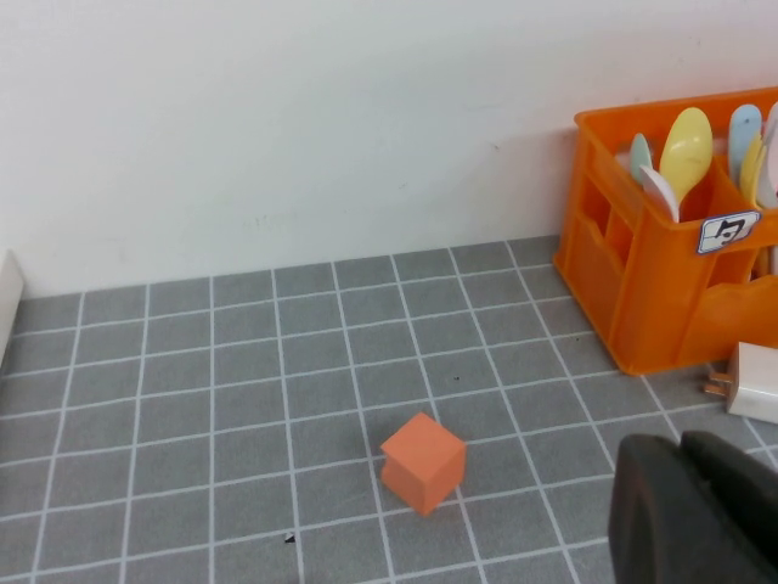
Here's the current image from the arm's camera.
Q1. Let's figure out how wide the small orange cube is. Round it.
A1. Approximately 0.05m

